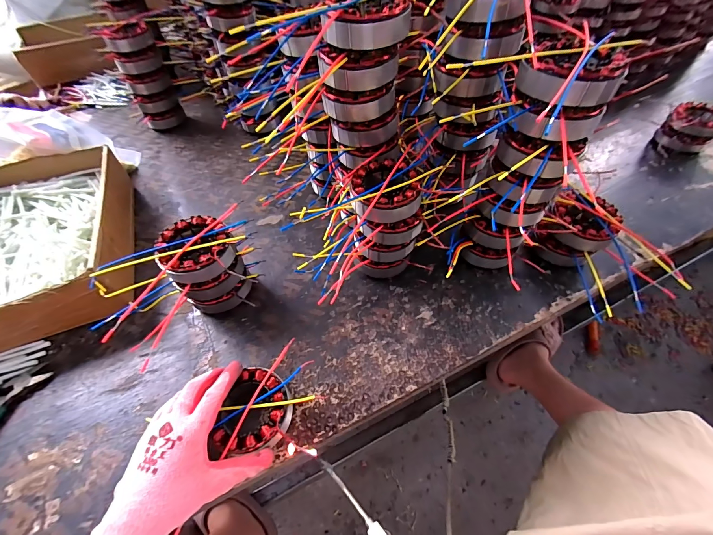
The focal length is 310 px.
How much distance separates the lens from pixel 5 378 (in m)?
0.383

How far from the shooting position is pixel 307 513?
2.449ft

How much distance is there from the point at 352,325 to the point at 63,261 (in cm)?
38.2

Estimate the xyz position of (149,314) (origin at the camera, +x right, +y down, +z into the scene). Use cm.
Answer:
(-29.2, 6.6, 44.1)

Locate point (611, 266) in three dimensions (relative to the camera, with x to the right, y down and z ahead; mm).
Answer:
(365, -1, 448)

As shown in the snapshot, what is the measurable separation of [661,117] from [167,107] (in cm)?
106.4

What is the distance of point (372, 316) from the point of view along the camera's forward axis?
43.4cm

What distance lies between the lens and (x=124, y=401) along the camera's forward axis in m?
0.372

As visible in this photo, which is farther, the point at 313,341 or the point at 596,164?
the point at 596,164

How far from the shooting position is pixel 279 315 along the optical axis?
436 mm

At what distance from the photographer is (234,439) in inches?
12.33

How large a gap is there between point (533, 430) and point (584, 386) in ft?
0.681

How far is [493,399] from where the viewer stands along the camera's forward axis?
865mm

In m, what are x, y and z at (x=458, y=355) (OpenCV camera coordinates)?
(0.129, 0.111, 0.393)

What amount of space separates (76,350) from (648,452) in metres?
0.779

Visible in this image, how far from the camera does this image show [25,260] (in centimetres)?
45.6

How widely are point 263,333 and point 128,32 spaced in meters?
0.639

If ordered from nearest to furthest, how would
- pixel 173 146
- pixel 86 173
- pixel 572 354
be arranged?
1. pixel 86 173
2. pixel 173 146
3. pixel 572 354

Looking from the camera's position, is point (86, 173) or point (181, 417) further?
point (86, 173)

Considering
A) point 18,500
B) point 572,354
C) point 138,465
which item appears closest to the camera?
point 138,465

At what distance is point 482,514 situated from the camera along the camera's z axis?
0.723 m

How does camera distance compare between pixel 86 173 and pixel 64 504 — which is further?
pixel 86 173

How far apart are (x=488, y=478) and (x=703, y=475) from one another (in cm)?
48.4
